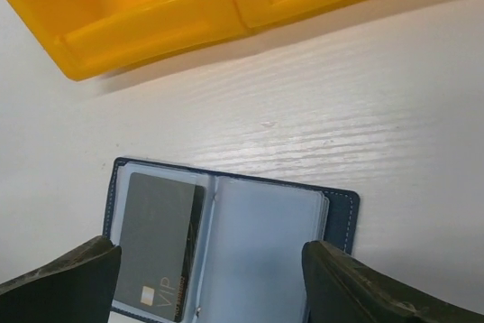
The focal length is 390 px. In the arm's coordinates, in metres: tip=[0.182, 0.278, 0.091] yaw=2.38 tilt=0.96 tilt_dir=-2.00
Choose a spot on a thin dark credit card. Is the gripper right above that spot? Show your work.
Thin dark credit card: pixel (164, 201)
Spot straight below the gripper: (265, 237)
Offset right in the picture ≈ -0.067 m
Offset up in the picture ≈ 0.019 m
Picture right, in the arm's axes = (cos(yaw), sin(yaw)) = (cos(2.38), sin(2.38)) = (-0.724, 0.690)
Picture up, in the arm's axes = (-sin(yaw), cos(yaw)) = (-0.690, -0.724)
Move = offset right × picture right + offset up × picture up = -0.067 × (-0.724, 0.690) + 0.019 × (-0.690, -0.724) = (0.035, -0.060) m
Goal = tip + move = (0.182, 0.278) + (0.035, -0.060) = (0.217, 0.218) m
Distance to move = √(0.035² + (-0.060)²) = 0.069 m
Lined up (within 0.02 m)? 0.069 ≥ 0.02, so no
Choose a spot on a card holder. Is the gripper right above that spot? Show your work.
Card holder: pixel (225, 298)
Spot straight below the gripper: (265, 237)
Offset right in the picture ≈ -0.023 m
Offset up in the picture ≈ -0.036 m
Picture right, in the arm's axes = (cos(yaw), sin(yaw)) = (cos(2.38), sin(2.38)) = (-0.724, 0.690)
Picture up, in the arm's axes = (-sin(yaw), cos(yaw)) = (-0.690, -0.724)
Move = offset right × picture right + offset up × picture up = -0.023 × (-0.724, 0.690) + (-0.036) × (-0.690, -0.724) = (0.041, 0.010) m
Goal = tip + move = (0.182, 0.278) + (0.041, 0.010) = (0.223, 0.288) m
Distance to move = √(0.041² + 0.010²) = 0.042 m
Lined up (within 0.02 m)? 0.042 ≥ 0.02, so no
